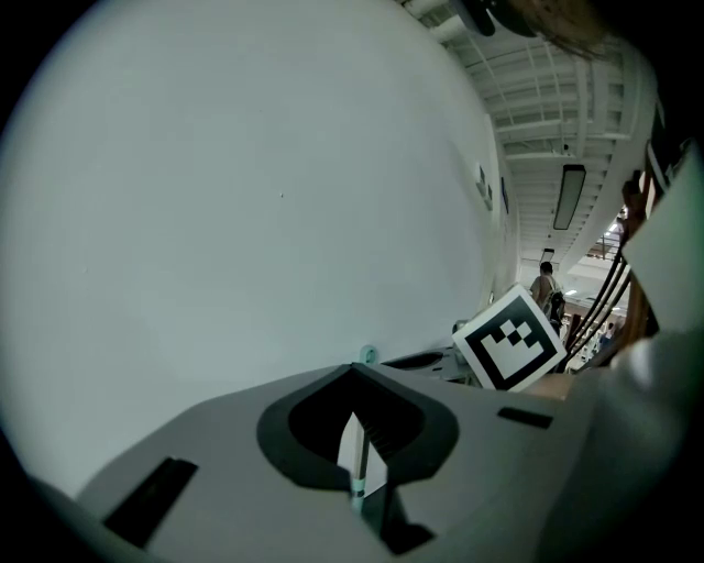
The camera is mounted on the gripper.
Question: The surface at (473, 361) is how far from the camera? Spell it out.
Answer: Ten centimetres.

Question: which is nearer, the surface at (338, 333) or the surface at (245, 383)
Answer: The surface at (245, 383).

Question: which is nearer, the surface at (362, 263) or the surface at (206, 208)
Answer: The surface at (206, 208).

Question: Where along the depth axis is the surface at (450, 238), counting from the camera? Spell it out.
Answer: Thirty-one centimetres.

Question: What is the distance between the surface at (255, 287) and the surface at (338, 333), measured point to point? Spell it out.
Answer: Ten centimetres.

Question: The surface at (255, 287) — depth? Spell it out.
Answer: Twelve centimetres.

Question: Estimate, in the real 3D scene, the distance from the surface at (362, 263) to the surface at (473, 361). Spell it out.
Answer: Fourteen centimetres.

